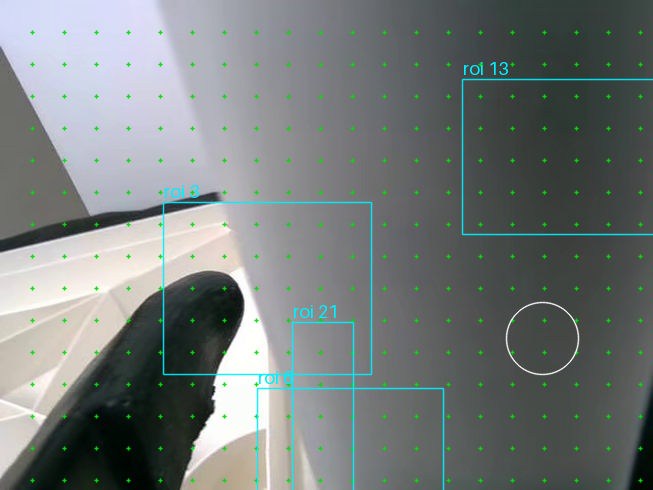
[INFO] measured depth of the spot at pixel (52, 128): 49.4 cm
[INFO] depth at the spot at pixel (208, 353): 7.5 cm
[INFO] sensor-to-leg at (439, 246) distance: 4.8 cm
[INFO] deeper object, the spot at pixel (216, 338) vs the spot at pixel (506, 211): the spot at pixel (216, 338)
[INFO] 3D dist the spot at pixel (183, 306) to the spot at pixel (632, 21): 7.3 cm
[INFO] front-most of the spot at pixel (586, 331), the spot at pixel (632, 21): the spot at pixel (632, 21)
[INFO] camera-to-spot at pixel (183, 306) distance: 7.5 cm
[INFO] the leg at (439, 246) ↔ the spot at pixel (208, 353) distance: 4.8 cm
